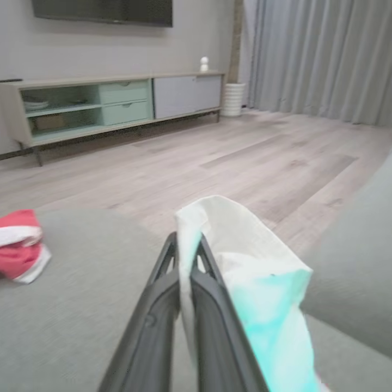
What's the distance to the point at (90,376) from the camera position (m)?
0.212 meters.
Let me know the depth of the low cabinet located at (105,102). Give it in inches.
77.6 inches.
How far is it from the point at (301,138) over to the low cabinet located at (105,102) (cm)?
164.2 centimeters.
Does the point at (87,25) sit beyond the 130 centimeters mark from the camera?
Yes.
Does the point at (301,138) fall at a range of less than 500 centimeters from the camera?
Yes.
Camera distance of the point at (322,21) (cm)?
303.4 centimeters.
